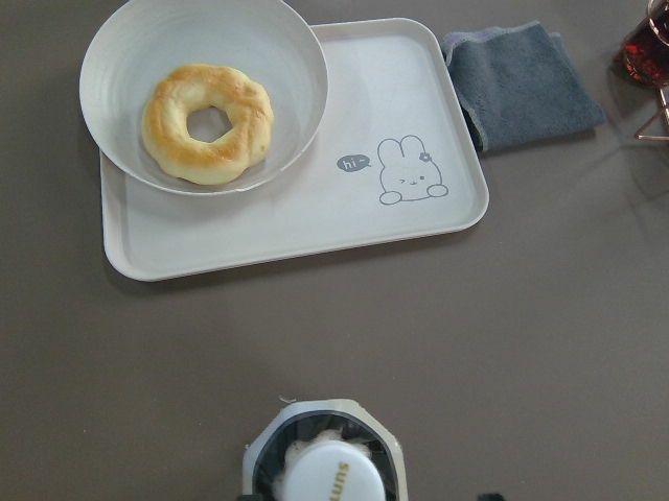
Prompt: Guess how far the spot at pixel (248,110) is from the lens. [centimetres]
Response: I'd estimate 38.6 centimetres.

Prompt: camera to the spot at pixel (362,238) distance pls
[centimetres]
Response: Estimated at 39.2 centimetres.

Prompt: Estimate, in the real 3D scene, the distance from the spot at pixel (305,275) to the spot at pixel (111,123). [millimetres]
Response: 201 millimetres or so.

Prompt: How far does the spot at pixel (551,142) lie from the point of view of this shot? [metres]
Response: 0.439 metres from the camera.

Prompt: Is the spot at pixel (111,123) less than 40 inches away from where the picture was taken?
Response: yes

